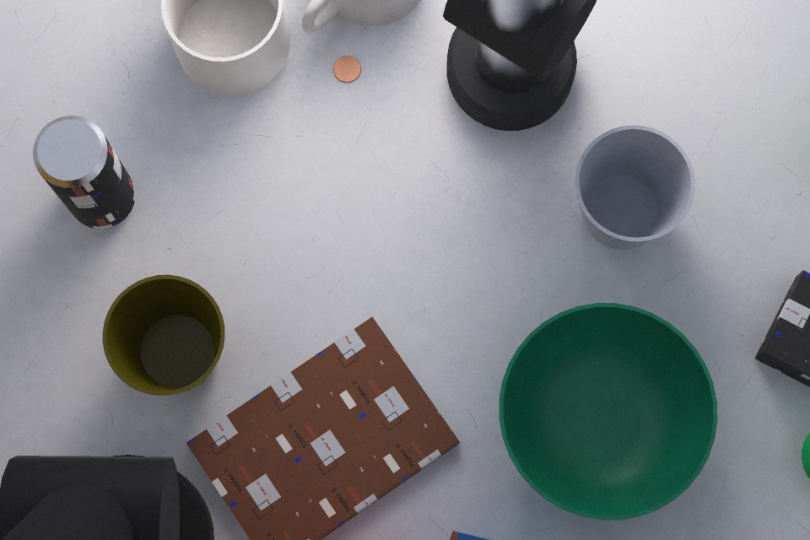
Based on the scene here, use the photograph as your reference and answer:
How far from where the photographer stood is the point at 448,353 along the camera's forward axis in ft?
4.32

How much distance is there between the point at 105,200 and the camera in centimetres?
126.7

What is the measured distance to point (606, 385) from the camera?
130.6 cm

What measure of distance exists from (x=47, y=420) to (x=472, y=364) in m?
0.33

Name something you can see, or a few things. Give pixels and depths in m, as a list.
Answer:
- can (84, 171): 1.208 m

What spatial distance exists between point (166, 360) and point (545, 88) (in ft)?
1.18

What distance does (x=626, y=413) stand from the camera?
51.22 inches

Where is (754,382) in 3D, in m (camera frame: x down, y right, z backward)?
(0.086, 0.267, -1.309)

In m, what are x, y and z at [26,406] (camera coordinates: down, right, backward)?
(0.104, -0.289, -1.308)

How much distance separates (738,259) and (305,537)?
39.6cm

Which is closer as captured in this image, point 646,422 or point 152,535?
point 152,535

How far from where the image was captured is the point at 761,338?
1317 mm

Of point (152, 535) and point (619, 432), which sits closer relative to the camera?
point (152, 535)

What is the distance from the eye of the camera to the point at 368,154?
1348mm

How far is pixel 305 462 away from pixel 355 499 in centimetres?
4.7

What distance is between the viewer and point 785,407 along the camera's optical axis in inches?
51.40

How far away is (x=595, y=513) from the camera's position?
1.24m
